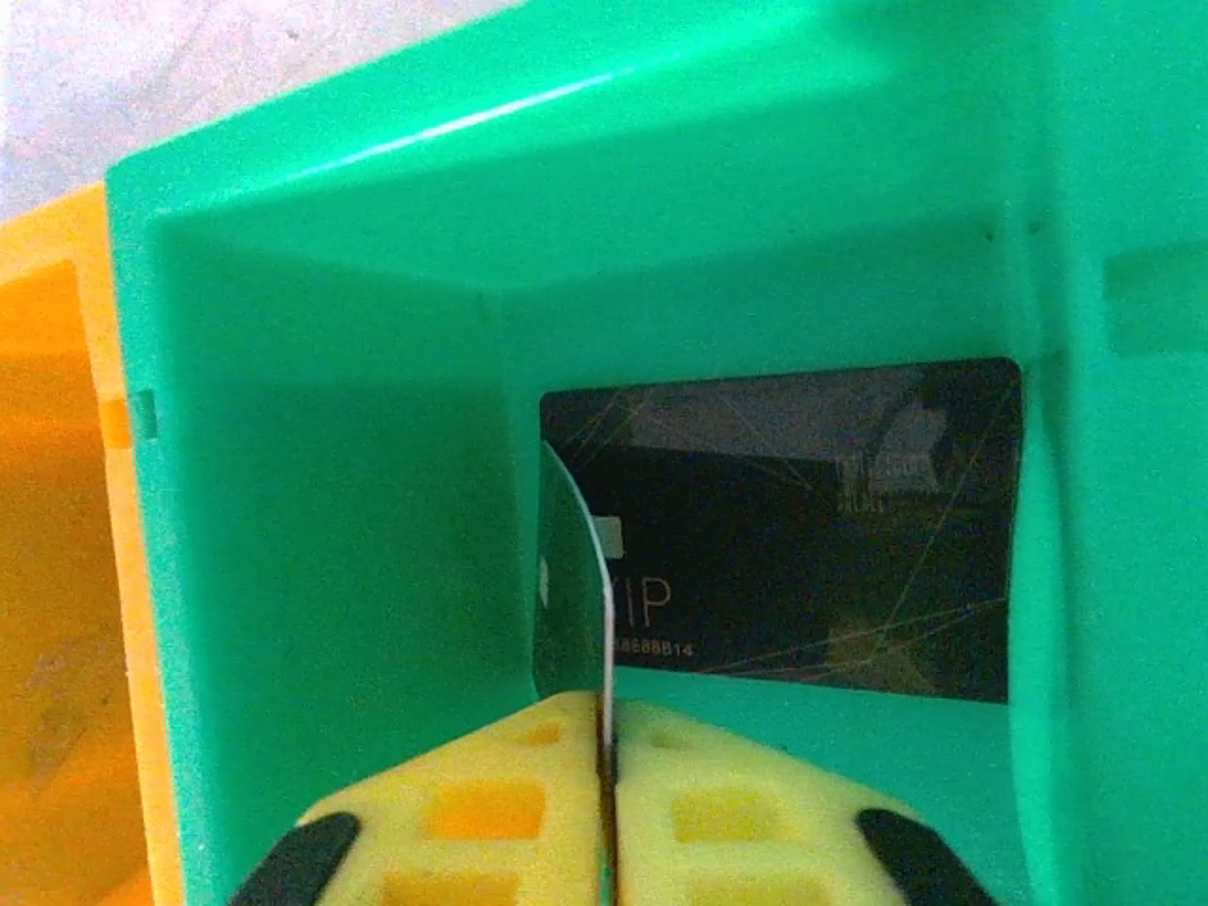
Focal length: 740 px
Does the dark card near (812,548) have a width below 10 cm?
Answer:
yes
The camera is staying still. Which way should the dark card near (812,548) move so it's centred from side to side in the photo?
Answer:
left
Tell me: right or left, which way does the green bin near (323,474) have to move to be centred across the width of the photo?
Answer:
right
With the thin credit card near (576,587) as the goal, is the required motion of the green bin near (323,474) to the left or to the right in the image?
Answer:
right
